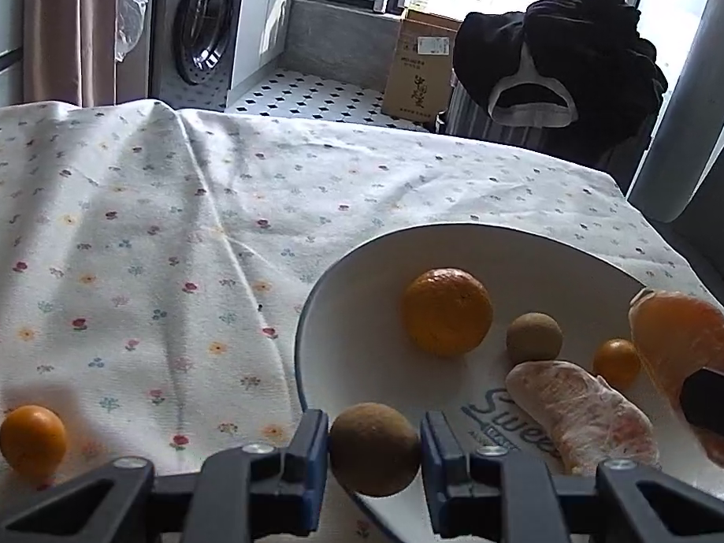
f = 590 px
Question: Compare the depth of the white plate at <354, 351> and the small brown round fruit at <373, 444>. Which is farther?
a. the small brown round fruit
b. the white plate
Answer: b

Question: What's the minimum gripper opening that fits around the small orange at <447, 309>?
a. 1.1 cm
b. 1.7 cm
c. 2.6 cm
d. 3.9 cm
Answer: d

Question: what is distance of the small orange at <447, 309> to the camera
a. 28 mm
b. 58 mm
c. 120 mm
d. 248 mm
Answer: d

